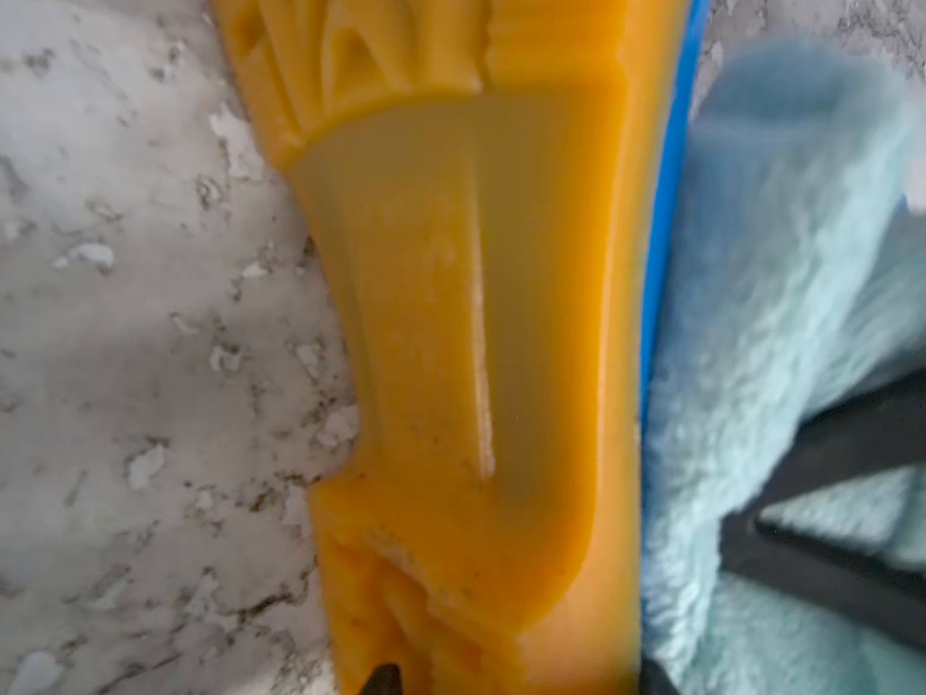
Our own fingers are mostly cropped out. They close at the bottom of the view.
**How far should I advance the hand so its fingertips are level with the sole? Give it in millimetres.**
8

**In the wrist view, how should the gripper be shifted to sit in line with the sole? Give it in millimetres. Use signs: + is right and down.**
(-6, -93)

